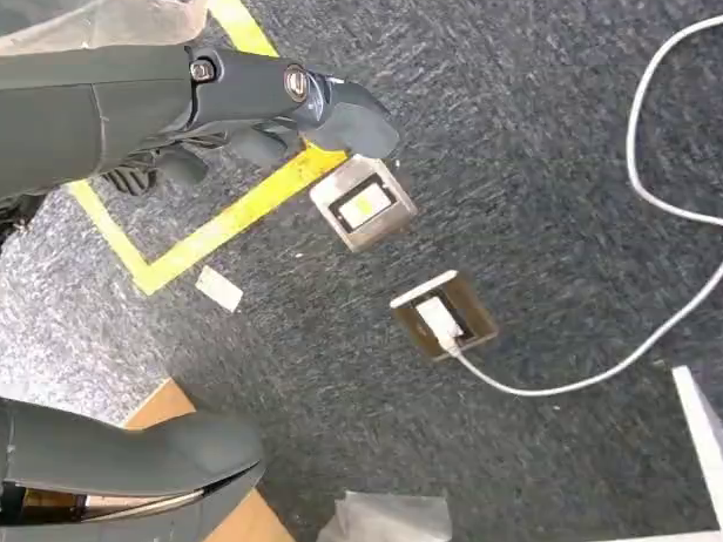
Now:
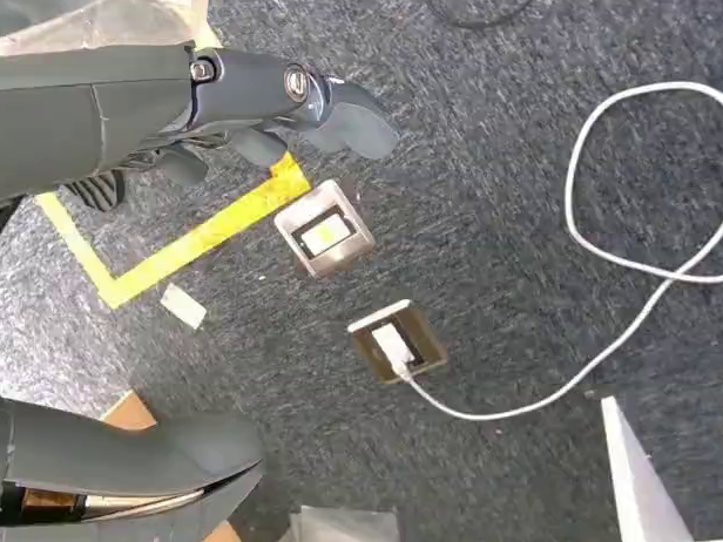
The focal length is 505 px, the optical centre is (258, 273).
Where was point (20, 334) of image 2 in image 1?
[58, 326]
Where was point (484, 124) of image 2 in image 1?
[533, 76]
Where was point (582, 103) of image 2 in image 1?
[645, 43]
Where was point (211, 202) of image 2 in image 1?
[244, 179]
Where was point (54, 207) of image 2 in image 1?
[87, 194]
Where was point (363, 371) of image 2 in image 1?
[407, 348]
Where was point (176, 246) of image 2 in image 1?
[210, 227]
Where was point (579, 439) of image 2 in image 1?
[647, 413]
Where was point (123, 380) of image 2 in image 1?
[161, 368]
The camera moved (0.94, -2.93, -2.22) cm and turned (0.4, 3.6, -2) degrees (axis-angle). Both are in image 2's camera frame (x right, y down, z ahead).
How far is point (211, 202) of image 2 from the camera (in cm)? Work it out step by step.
Match in image 1: (244, 179)
Lens distortion: small
With the camera's turn undone = (244, 179) rotated by (-0.4, -3.6, 2) degrees = (215, 181)
Parallax in y = 181 - 202 = -21 px
Pixels from centre = 181 - 273 = -92 px
Depth = (focal length · move down - pixels from centre · move ahead) / parallax = (505 · (-2.93) - (-92) · (-2.22)) / (-21) = (-1479.65 - 204.24) / (-21) = -1683.89 / (-21) = 80.2 cm
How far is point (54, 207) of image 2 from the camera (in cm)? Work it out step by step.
Match in image 1: (87, 194)
Lens distortion: small
With the camera's turn undone = (87, 194) rotated by (-0.4, -3.6, 2) degrees = (54, 189)
Parallax in y = 189 - 207 = -18 px
Pixels from centre = 189 - 273 = -84 px
Depth = (focal length · move down - pixels from centre · move ahead) / parallax = (505 · (-2.93) - (-84) · (-2.22)) / (-18) = (-1479.65 - 186.48) / (-18) = -1666.13 / (-18) = 92.6 cm
